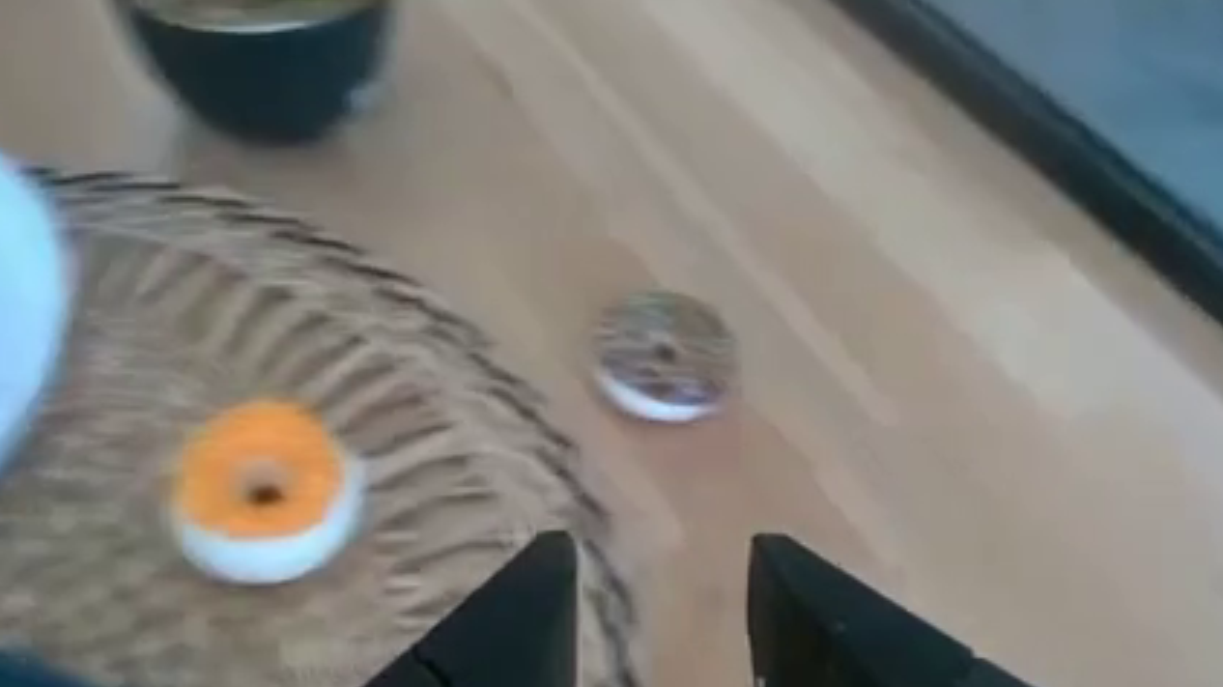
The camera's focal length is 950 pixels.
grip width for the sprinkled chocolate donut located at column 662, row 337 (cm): 4.5
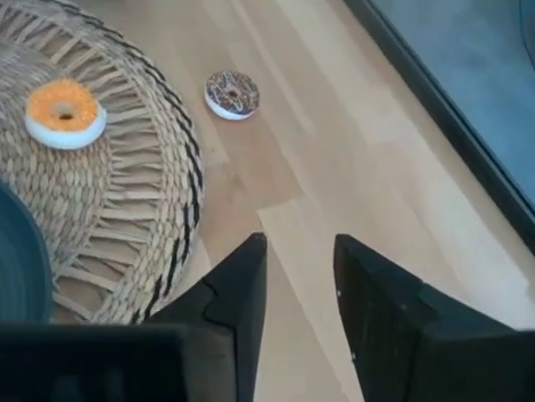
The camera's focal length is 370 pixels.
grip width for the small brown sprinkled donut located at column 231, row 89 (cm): 4.6
